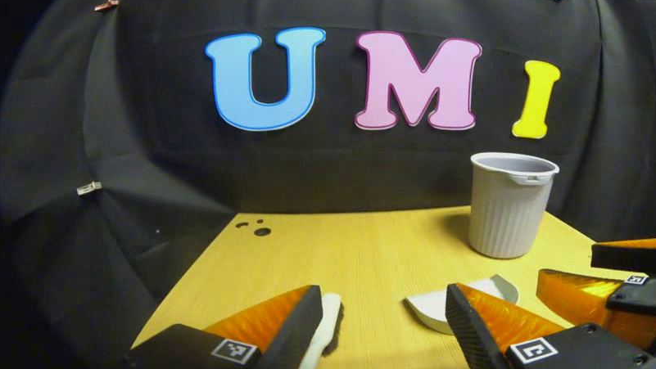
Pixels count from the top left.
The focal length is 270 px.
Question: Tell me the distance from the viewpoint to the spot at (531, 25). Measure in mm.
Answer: 482 mm.

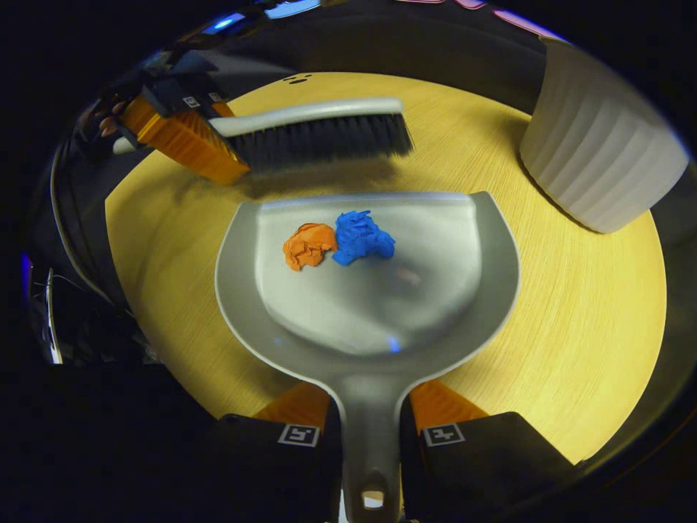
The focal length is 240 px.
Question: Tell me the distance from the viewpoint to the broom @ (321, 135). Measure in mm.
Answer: 131 mm.

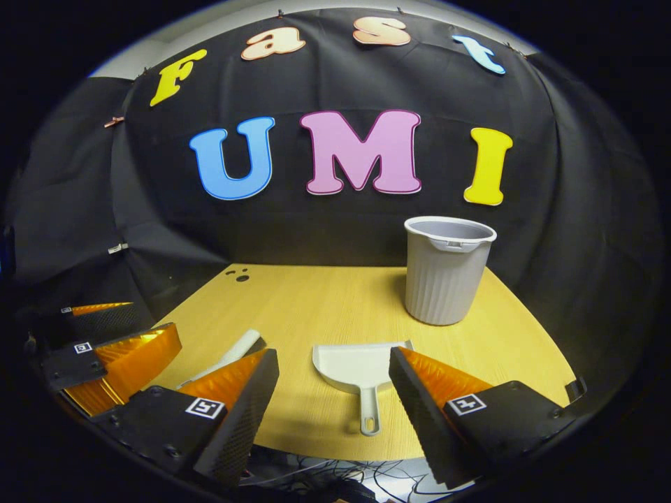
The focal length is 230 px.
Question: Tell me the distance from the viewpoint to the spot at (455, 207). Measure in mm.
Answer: 614 mm.

